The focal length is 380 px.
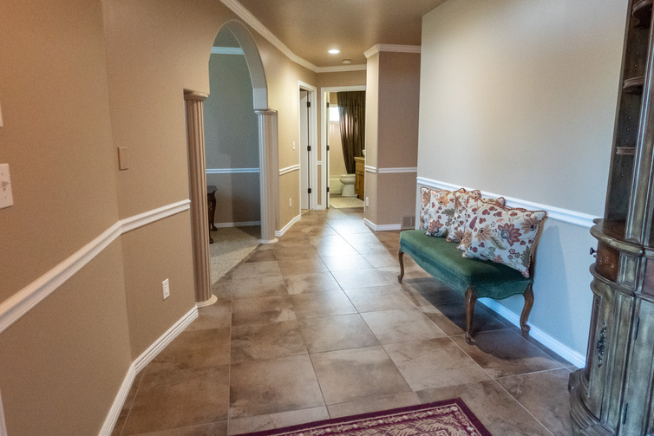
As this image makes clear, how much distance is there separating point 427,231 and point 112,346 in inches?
93.1

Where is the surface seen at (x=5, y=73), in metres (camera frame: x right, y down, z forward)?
(-0.91, -0.41, 1.04)

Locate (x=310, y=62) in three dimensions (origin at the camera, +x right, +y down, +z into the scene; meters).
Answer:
(-0.27, -2.59, 6.08)

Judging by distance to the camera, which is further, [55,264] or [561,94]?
[561,94]

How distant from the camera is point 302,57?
18.5 feet

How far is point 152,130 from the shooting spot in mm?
2149

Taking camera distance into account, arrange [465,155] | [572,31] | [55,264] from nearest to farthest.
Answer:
[55,264] < [572,31] < [465,155]

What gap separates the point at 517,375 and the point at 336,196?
22.5ft

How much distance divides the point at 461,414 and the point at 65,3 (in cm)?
241

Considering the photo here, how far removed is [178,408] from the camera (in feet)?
6.28

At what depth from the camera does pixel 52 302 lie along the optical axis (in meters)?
1.28

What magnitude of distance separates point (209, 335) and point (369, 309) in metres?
1.17

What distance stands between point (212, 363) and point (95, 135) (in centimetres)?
143

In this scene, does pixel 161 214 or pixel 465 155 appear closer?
pixel 161 214

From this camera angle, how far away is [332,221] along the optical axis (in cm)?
602

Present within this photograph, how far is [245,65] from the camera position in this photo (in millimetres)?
5284

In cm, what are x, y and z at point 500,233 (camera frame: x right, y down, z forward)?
(113, 9, 244)

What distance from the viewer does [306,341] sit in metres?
2.51

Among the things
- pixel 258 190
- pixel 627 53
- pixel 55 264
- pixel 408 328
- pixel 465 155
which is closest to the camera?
pixel 55 264

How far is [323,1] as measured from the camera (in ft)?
10.6

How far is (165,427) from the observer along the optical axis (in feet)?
5.89

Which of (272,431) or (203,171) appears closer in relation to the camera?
(272,431)

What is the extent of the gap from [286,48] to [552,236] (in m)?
4.04
